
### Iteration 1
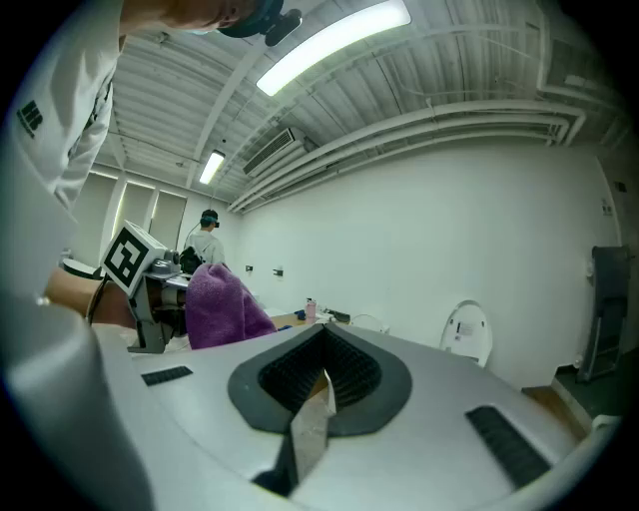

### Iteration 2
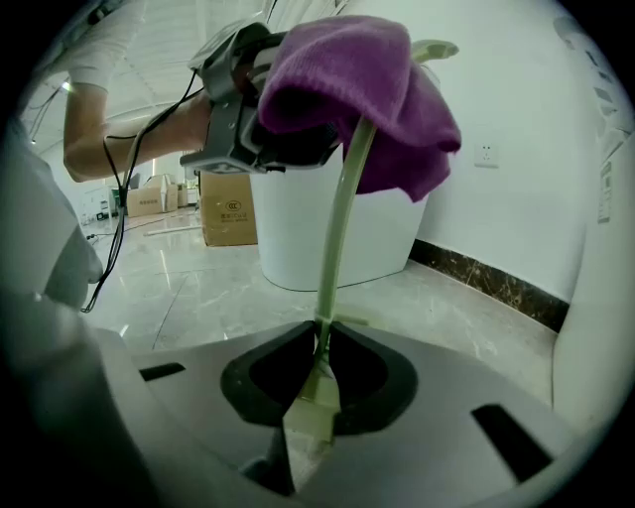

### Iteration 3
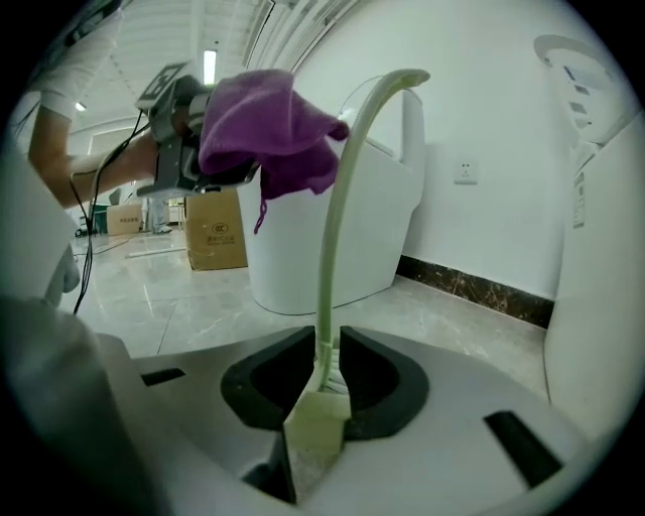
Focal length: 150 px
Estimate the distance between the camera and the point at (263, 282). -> approximately 0.33 m
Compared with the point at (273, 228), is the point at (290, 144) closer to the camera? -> yes
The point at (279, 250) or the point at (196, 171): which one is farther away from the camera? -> the point at (279, 250)
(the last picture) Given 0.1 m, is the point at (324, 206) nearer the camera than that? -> no
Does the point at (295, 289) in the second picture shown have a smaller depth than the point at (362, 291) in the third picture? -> yes
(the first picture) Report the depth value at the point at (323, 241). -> approximately 2.03 m
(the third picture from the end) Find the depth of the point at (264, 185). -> approximately 2.51 m
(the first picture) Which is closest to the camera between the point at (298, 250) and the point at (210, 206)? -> the point at (298, 250)
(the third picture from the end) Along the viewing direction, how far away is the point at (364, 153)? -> approximately 1.66 m
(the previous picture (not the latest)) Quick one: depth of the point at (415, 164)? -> approximately 0.08 m
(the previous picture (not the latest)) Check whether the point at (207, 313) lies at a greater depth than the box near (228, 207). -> no
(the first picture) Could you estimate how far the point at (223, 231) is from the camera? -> approximately 3.81 m
